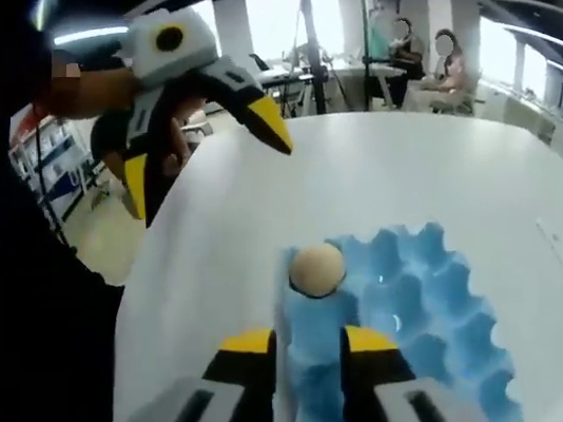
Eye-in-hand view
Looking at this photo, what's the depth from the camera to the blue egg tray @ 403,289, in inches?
approx. 6in

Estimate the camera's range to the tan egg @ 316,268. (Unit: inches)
approx. 6in

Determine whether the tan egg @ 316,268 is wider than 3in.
no

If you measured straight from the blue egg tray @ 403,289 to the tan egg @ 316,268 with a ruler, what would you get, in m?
approx. 0.06m

